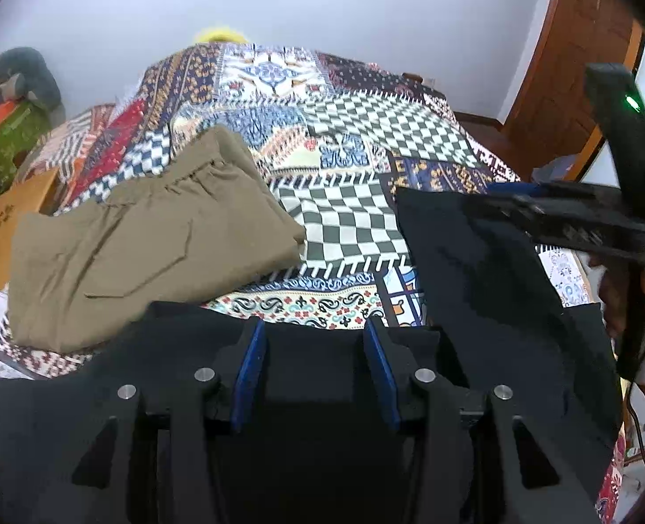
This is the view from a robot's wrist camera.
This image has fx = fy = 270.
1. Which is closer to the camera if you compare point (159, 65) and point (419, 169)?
point (419, 169)
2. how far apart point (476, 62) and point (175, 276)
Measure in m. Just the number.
2.091
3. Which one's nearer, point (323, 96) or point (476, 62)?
point (323, 96)
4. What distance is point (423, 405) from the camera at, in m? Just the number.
0.064
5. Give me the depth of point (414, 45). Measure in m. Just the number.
1.129
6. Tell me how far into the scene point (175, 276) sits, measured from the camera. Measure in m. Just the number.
0.164
